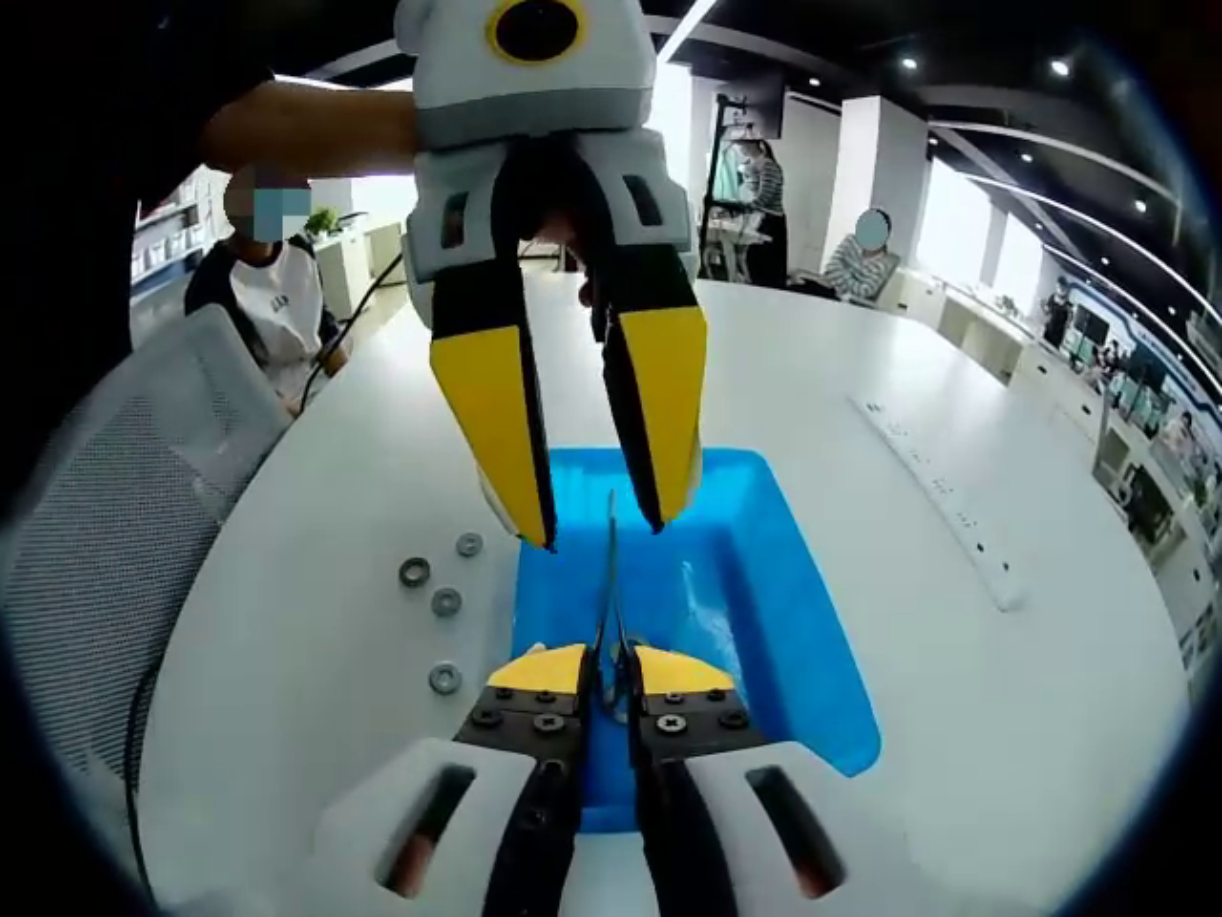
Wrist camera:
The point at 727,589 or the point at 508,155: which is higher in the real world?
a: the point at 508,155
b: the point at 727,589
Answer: a
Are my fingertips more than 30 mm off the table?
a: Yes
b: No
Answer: a
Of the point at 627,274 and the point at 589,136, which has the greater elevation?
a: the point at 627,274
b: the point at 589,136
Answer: b
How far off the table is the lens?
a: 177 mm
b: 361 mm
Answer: a
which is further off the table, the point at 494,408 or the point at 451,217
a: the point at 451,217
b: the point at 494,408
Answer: a
